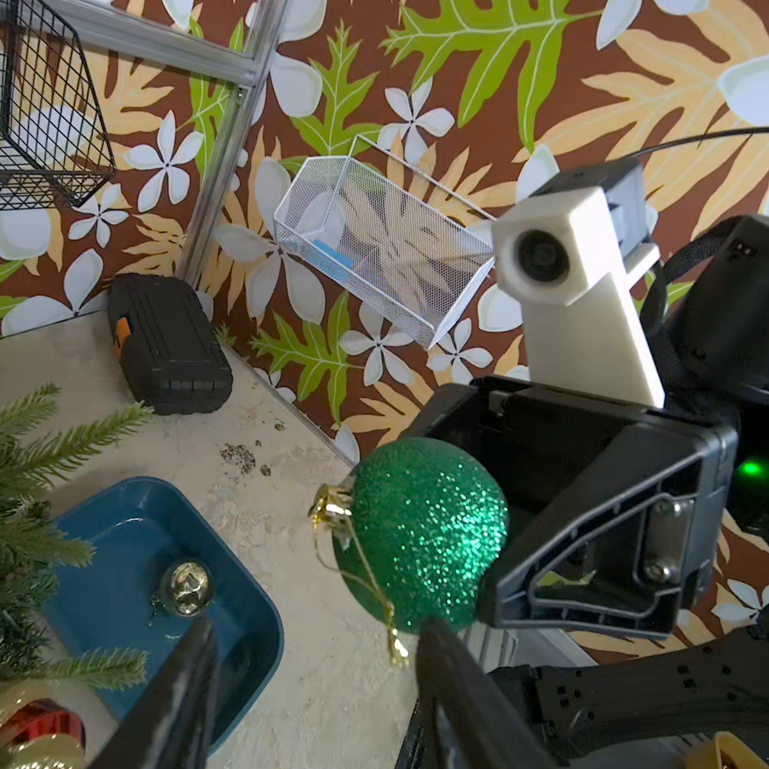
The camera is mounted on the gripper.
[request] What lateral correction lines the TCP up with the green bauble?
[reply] Looks like 1.2 inches to the right.
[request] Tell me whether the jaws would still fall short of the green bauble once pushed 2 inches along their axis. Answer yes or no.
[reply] No.
